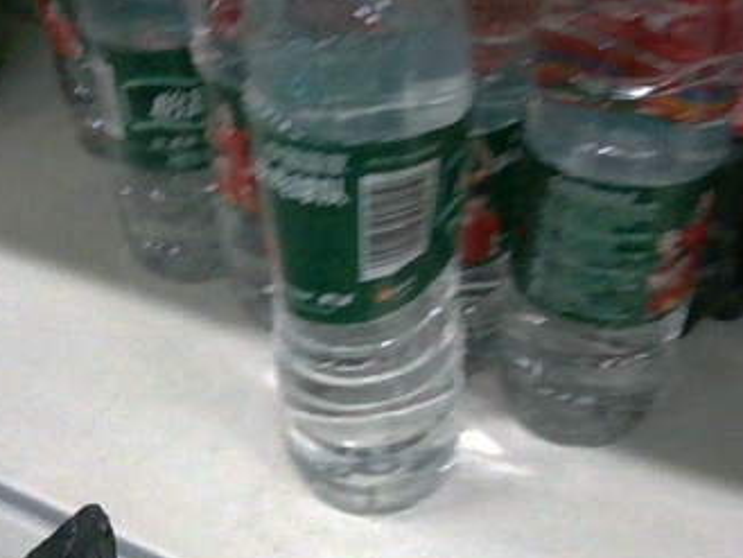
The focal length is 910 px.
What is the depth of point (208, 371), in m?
0.37
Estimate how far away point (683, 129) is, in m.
0.25
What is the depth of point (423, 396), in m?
0.28
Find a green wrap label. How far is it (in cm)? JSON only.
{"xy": [364, 213], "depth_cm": 22.6}
